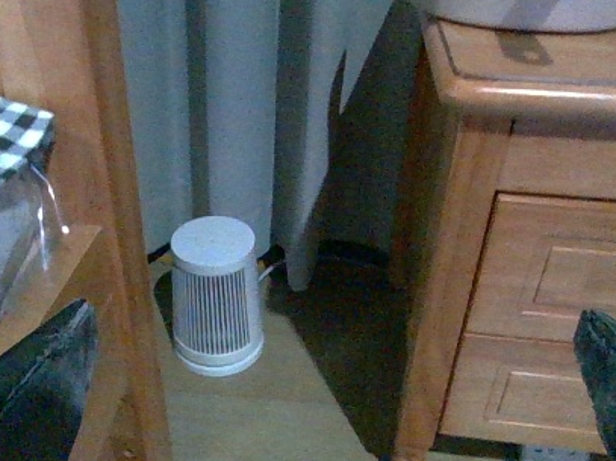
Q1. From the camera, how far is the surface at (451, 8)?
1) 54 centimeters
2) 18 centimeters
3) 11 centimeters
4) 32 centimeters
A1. 1) 54 centimeters

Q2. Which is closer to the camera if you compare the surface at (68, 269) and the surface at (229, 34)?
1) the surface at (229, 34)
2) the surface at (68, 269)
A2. 2) the surface at (68, 269)

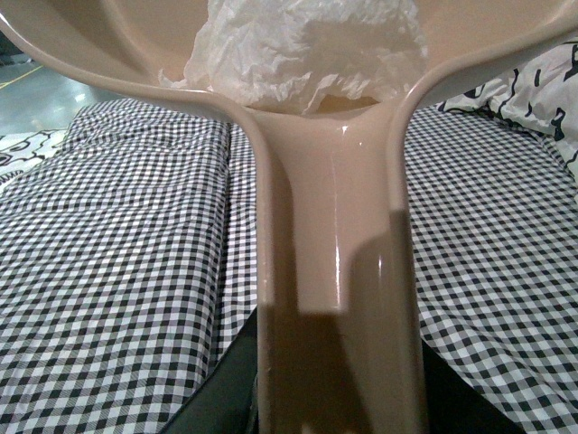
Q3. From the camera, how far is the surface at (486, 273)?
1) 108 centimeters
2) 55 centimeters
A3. 2) 55 centimeters

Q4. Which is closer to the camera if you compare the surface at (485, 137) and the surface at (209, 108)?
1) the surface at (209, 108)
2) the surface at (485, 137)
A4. 1) the surface at (209, 108)

